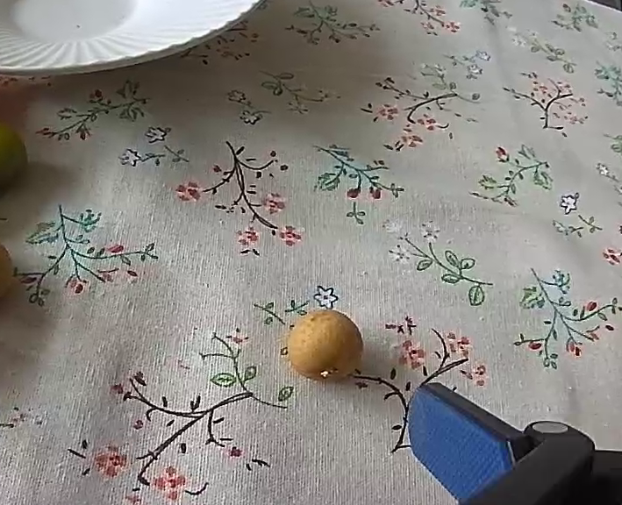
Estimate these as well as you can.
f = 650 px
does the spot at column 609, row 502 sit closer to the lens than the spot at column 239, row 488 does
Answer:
Yep.
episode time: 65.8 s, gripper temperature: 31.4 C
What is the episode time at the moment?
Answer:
65.8 s
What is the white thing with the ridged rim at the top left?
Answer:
A plate
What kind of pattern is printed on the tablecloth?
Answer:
Flowers and leafy sprigs
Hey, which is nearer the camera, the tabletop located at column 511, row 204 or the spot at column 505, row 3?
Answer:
The tabletop located at column 511, row 204.
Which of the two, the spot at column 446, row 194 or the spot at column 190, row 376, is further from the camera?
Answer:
The spot at column 446, row 194.
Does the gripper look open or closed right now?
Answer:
I can't tell, because only one of its fingers is in view.
